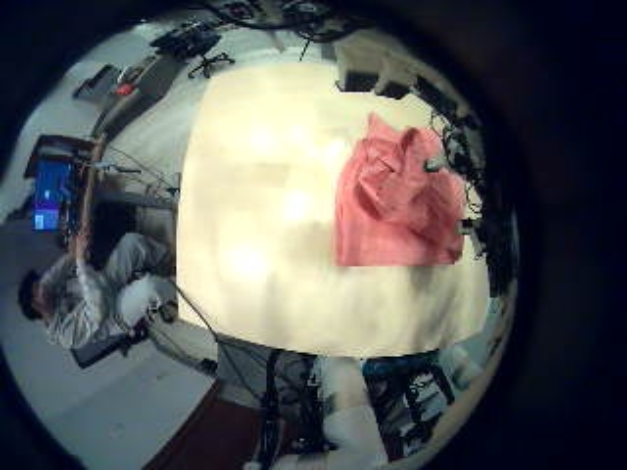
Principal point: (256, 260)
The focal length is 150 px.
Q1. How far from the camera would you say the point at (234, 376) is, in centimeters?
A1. 54 cm.

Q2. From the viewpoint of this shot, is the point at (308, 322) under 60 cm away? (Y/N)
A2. Y.

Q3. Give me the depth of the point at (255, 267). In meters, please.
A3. 0.28 m.

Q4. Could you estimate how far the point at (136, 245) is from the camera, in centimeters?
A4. 75 cm.

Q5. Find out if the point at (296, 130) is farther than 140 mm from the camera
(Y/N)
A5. Y.

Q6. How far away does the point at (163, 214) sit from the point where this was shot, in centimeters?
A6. 126 cm.

